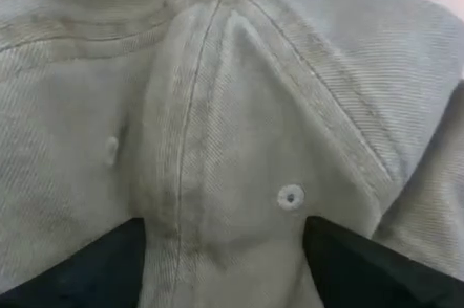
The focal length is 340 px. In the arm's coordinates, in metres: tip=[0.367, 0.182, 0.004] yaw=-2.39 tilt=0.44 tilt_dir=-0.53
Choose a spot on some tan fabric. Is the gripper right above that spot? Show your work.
Tan fabric: pixel (154, 101)
Spot straight below the gripper: (223, 229)
Error right in the picture: about -0.021 m
Error up in the picture: about 0.040 m
Picture right, in the arm's axes = (cos(yaw), sin(yaw)) = (cos(-2.39), sin(-2.39)) = (-0.731, -0.683)
Picture up, in the arm's axes = (-sin(yaw), cos(yaw)) = (0.683, -0.731)
Move = error right * picture right + error up * picture up = -0.021 * (-0.731, -0.683) + 0.040 * (0.683, -0.731) = (0.043, -0.015) m
Target = tip + move = (0.367, 0.182) + (0.043, -0.015) = (0.410, 0.167) m
Length of the move = sqrt(0.043^2 + (-0.015)^2) = 0.046 m
Lined up (within 0.02 m)? 0.046 >= 0.02, so no
